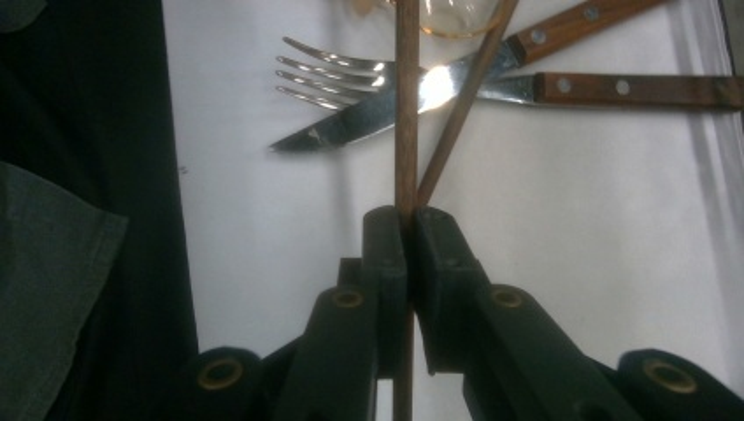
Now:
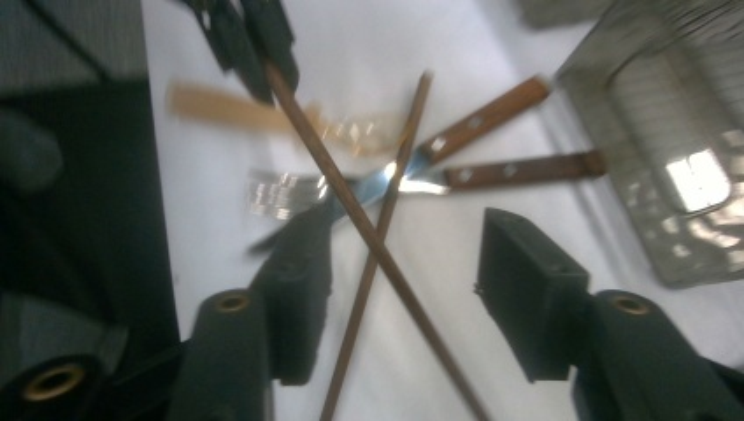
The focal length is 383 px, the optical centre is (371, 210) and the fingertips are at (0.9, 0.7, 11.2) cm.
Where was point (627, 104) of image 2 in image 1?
out of view
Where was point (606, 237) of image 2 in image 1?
[716, 192]
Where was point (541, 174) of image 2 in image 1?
[660, 98]
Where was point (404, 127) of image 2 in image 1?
[497, 7]
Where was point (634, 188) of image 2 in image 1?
out of view
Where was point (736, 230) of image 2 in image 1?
out of view
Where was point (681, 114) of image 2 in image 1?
out of view
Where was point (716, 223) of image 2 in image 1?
out of view
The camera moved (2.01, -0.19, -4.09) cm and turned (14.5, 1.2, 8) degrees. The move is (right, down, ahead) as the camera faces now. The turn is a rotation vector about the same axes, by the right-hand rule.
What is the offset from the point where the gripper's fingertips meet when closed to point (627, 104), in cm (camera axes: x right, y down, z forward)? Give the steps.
Same point in image 1: out of view, so can't triangulate
Estimated depth ≈ 20.2 cm
Right of the camera ≈ 13.7 cm
Down from the camera ≈ -5.7 cm
From the fingertips = (right, down, depth) − fingertips = (13.7, -5.7, 20.2) − (0.9, 0.7, 11.2) = (12.8, -6.4, 9.0) cm
Between the fingers? no
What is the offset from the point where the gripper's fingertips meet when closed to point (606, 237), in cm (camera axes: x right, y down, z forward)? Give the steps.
Same point in image 1: (716, 192)
Lens distortion: small
With the camera's turn undone = (716, 192) rotated by (-14.5, -1.2, -8) degrees = (704, 242)
Disparity in x = 704 − 606 = 98 px
Pixels from centre = 704 − 371 = 333 px
Depth = (focal length × move right − pixels from centre × move ahead) ÷ disparity = (383 × 2.01 − 333 × (-4.09)) ÷ 98 = (769.83 − (-1361.97)) ÷ 98 = 2131.8 ÷ 98 = 21.8 cm
Right of the camera = (x − centre x) × depth ÷ focal length = (606 − 371) × 21.8 ÷ 383 = 13.4 cm
Down from the camera = (y − centre y) × depth ÷ focal length = (237 − 210) × 21.8 ÷ 383 = 1.5 cm
From the fingertips = (right, down, depth) − fingertips = (13.4, 1.5, 21.8) − (0.9, 0.7, 11.2) = (12.5, 0.8, 10.6) cm
Between the fingers? no
